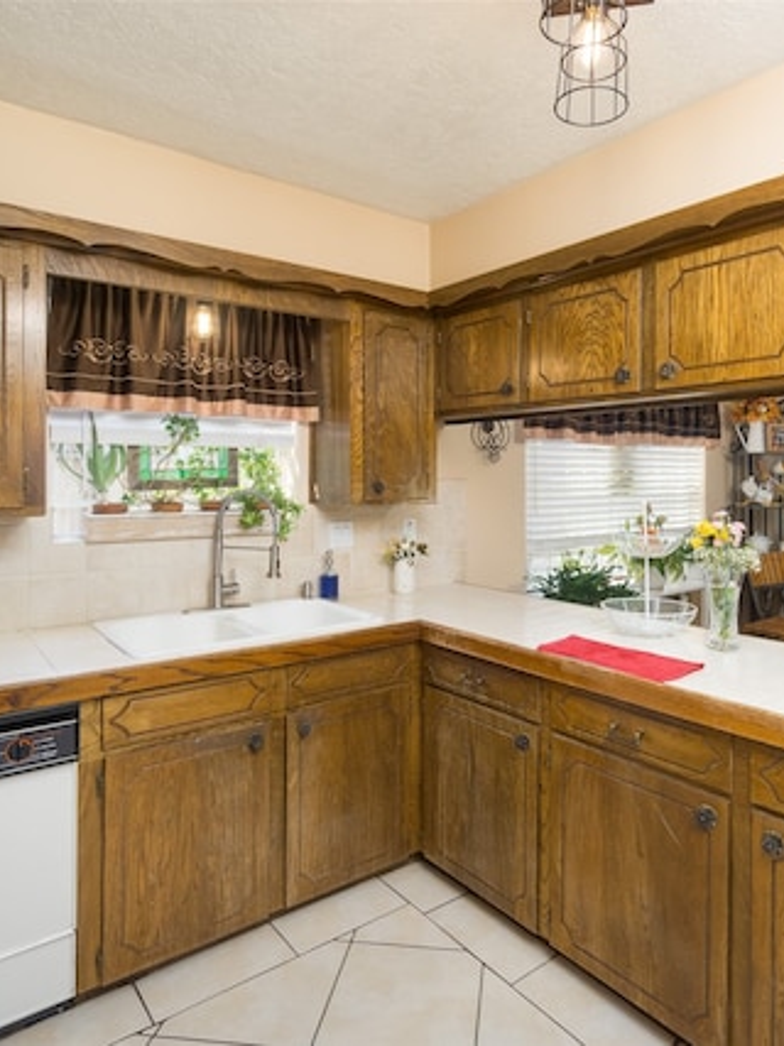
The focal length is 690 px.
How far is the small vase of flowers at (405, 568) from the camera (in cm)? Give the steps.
Edges: (414, 535), (392, 591)
Actual span ≈ 27.5 cm
Span in pixels = √((414 - 392)² + (591 - 535)²) = 60 px
Depth = focal length · actual span / span in pixels = 690 · 27.5 / 60 = 316.2 cm
